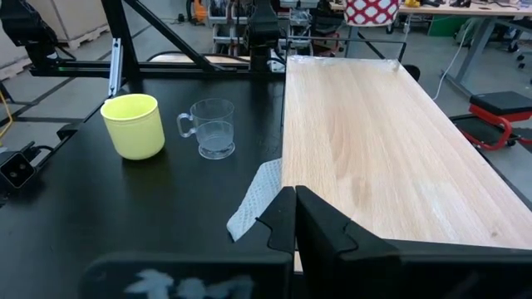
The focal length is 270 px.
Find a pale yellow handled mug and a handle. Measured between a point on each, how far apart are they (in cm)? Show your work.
Pale yellow handled mug: at (122, 107), depth ≈ 45.6 cm
Handle: at (184, 115), depth ≈ 45.1 cm
Difference in the image plane ≈ 10.9 cm
Depth difference = 45.6 - 45.1 = 0.5 cm
Straight-line distance = √(difference in the image plane² + depth difference²) = √(10.9² + 0.5²) = 10.9 cm
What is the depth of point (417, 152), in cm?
26.8
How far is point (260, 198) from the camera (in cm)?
38.6
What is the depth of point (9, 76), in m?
2.800
